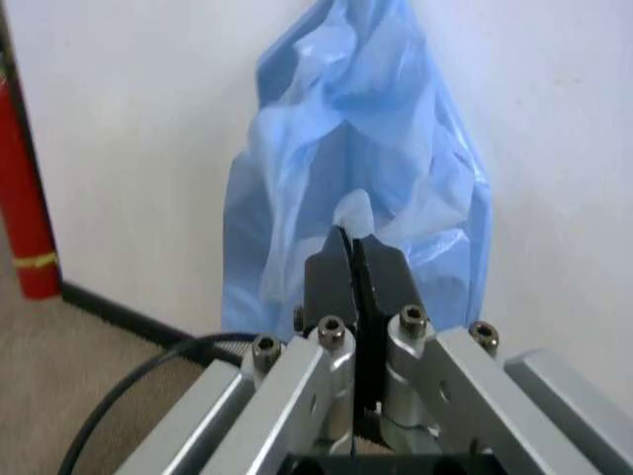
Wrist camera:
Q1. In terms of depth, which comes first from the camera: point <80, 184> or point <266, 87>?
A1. point <266, 87>

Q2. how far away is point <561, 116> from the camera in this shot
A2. 14.7 inches

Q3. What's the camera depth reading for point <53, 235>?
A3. 32.5 inches

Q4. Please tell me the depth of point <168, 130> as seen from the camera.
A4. 23.0 inches

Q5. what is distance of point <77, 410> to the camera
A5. 24.1 inches

